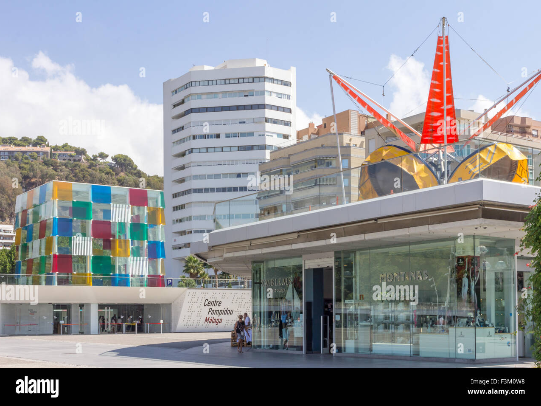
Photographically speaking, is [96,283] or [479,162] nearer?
[479,162]

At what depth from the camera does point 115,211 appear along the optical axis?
55965 millimetres

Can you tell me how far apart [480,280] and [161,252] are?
142 ft

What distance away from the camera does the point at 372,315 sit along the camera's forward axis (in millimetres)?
22204

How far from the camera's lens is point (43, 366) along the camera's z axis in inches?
702

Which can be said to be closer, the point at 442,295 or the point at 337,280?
the point at 442,295

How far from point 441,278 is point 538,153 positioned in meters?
4.54

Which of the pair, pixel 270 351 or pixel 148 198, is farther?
pixel 148 198

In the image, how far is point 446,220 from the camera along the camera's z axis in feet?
58.6

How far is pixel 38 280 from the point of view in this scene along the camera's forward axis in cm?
4840

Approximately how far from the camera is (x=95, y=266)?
178ft

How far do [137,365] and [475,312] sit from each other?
9659 mm

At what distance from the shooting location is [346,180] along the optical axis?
21157 mm

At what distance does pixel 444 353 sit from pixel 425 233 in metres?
3.63

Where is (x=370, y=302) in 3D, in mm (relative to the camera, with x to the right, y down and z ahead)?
(3372, 3350, 22376)

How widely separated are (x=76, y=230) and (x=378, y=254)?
3637 centimetres

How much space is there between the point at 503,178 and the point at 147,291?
40.1m

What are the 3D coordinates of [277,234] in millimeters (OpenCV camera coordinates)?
(241, 1105, 23438)

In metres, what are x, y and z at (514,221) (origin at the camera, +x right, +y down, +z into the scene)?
(6.54, 0.51, 17.72)

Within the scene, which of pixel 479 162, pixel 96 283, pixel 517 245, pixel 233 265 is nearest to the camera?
pixel 479 162

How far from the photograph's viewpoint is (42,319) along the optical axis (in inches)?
1992

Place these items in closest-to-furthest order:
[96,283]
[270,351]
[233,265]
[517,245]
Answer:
[517,245] < [270,351] < [233,265] < [96,283]

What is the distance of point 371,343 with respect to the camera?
2224 cm
